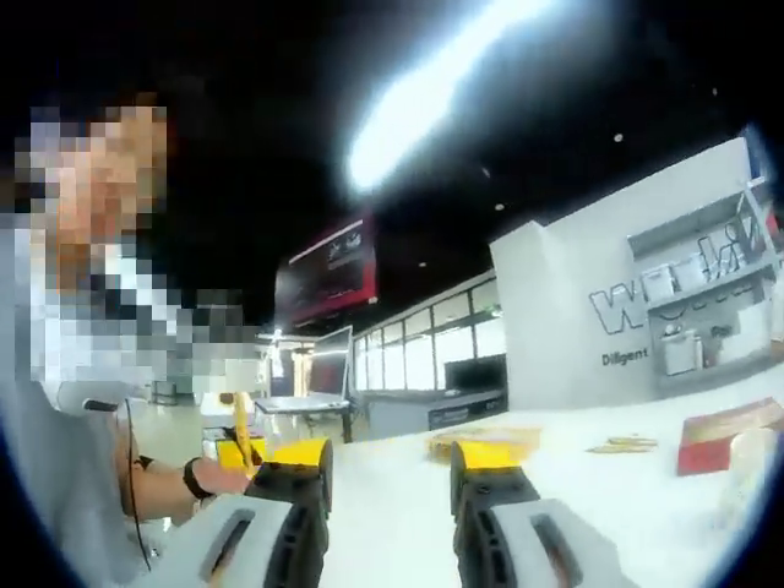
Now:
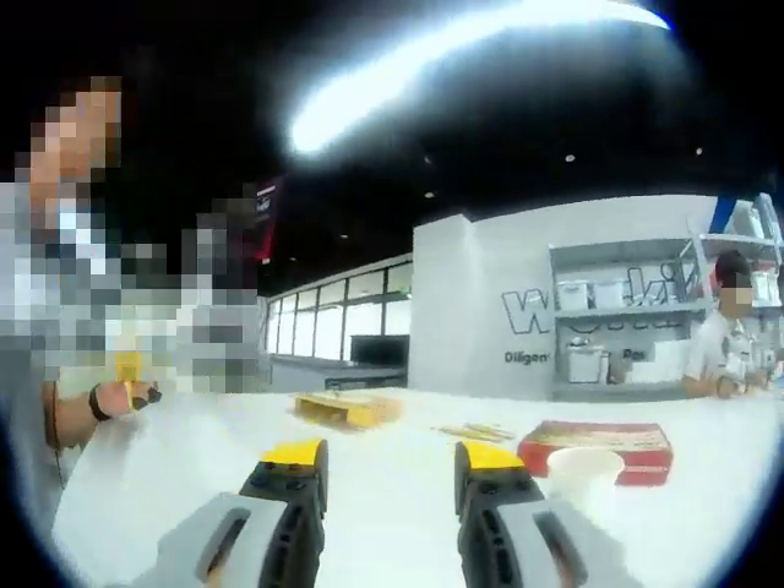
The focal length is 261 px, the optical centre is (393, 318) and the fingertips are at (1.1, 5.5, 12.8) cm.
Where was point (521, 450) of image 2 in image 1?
[684, 453]
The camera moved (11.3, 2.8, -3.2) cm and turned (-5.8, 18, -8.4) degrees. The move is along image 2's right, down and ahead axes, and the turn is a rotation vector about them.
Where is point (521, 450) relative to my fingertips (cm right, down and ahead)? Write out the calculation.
Match in image 1: (684, 453)
Lens distortion: too large to triangulate
Depth by eye ≈ 29.6 cm
Right of the camera ≈ 17.6 cm
Down from the camera ≈ 18.2 cm
From the fingertips = (right, down, depth) - fingertips = (17.6, 18.2, 29.6) - (1.1, 5.5, 12.8) = (16.5, 12.7, 16.8) cm
If I closed now, would that point be between the fingertips? no
